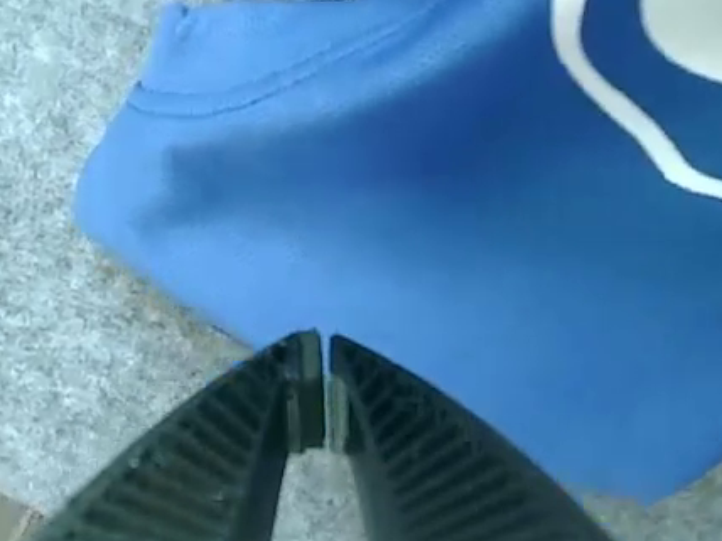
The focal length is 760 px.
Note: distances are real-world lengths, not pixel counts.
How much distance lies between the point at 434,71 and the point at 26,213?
0.426ft

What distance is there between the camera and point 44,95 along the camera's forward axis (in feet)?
0.634

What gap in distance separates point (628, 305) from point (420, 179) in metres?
0.051

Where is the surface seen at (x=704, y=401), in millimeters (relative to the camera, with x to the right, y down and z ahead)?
(72, 28, 162)

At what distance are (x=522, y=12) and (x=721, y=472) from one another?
0.495ft

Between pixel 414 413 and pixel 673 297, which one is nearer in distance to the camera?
pixel 414 413

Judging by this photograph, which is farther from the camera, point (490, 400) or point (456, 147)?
point (490, 400)

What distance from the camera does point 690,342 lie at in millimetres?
158

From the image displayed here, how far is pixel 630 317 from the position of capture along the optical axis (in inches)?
6.22

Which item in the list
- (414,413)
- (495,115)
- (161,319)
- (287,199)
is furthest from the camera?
(161,319)

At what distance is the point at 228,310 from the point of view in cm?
17.0

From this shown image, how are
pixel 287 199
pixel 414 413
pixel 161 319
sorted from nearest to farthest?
pixel 414 413, pixel 287 199, pixel 161 319

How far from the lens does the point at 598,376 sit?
6.46 inches

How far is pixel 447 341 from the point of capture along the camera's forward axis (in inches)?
6.56

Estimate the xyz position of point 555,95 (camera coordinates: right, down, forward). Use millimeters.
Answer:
(34, -31, 132)

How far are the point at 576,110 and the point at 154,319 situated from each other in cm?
13.0

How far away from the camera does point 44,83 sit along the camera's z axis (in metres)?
0.192

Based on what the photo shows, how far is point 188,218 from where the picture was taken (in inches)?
6.42

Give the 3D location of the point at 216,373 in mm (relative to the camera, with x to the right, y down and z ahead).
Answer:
(-40, 29, 215)

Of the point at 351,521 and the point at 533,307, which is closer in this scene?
the point at 533,307

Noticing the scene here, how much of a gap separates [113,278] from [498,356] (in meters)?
0.108

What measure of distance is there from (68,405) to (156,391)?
0.027m

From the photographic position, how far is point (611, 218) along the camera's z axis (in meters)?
0.149
